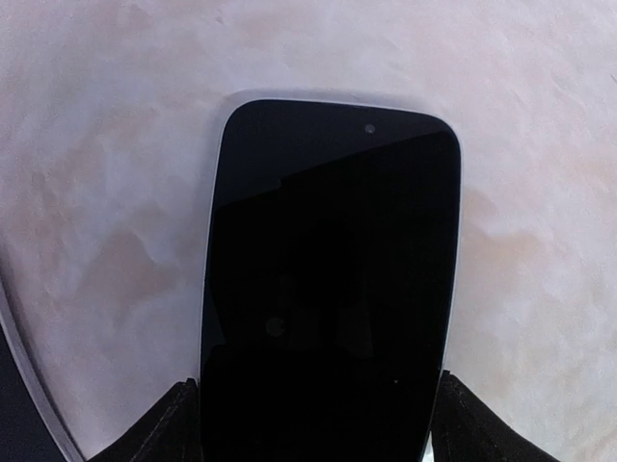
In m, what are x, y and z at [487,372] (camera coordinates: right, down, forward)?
(0.058, 0.046, 0.094)

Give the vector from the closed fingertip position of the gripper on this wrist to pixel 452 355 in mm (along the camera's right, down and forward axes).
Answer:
(43, -12, 0)

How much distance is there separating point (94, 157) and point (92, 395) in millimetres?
84

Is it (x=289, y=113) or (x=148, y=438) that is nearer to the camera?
(x=148, y=438)

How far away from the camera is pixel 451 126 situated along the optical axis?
0.10 metres

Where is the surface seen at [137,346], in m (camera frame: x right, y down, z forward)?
(-0.055, 0.037, 0.095)

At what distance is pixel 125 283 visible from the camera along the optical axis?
0.315ft

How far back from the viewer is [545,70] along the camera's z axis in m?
0.10

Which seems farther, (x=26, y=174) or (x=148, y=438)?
(x=26, y=174)

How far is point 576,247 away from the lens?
0.10 meters

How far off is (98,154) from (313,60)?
0.255 ft

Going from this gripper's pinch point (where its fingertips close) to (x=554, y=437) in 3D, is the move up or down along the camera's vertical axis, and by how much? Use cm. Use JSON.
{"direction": "down", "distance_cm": 3.1}

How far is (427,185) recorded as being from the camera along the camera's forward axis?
9.1cm

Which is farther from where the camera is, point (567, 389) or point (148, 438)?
point (567, 389)

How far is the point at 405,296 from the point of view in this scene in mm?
90

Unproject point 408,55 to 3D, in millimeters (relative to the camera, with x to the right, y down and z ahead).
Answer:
(32, -58, 99)

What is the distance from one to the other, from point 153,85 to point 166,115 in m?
0.01

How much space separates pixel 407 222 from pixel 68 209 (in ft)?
0.36

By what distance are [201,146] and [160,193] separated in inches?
0.75

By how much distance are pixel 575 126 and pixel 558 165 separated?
0.02 metres

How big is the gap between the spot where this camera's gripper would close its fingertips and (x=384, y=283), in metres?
0.04

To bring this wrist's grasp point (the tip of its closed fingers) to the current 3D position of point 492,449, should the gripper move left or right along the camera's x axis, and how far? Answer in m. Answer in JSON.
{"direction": "right", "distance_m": 0.037}

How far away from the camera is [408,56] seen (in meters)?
0.10

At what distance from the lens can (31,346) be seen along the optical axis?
0.312ft

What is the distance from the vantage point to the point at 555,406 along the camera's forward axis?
9.3 centimetres
